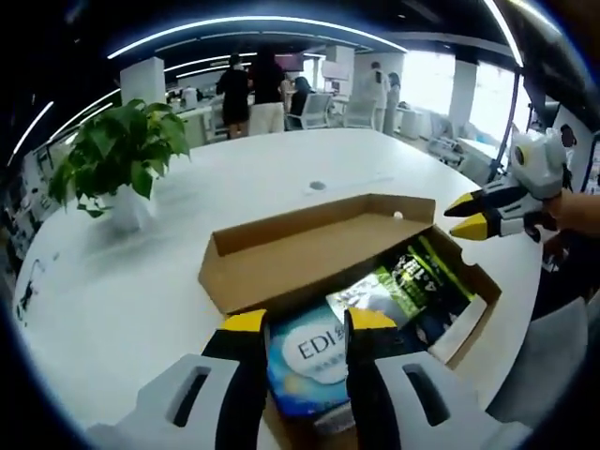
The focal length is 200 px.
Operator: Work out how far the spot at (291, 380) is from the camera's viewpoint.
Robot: Approximately 148 millimetres
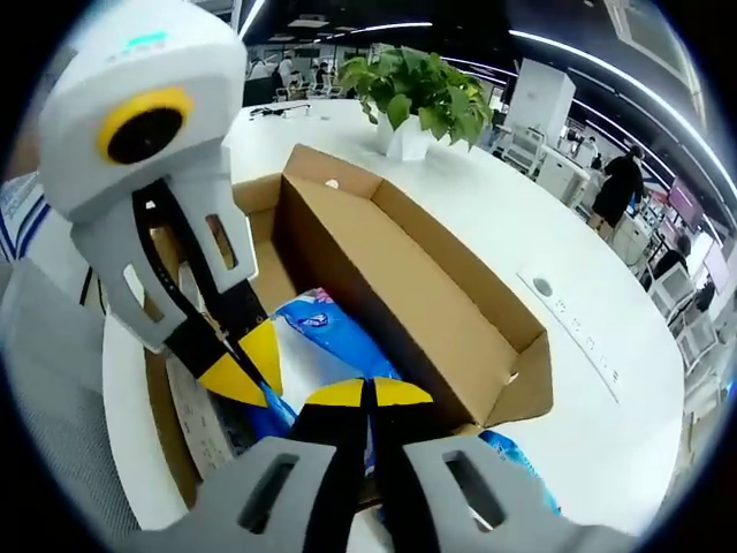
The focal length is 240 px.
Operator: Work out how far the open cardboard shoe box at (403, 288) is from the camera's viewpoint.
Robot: Approximately 178 millimetres
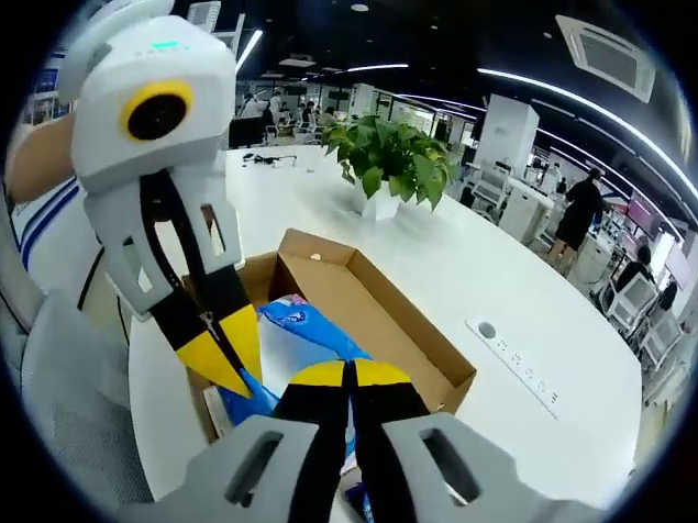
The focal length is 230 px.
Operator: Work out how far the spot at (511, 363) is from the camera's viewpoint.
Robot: Approximately 313 millimetres
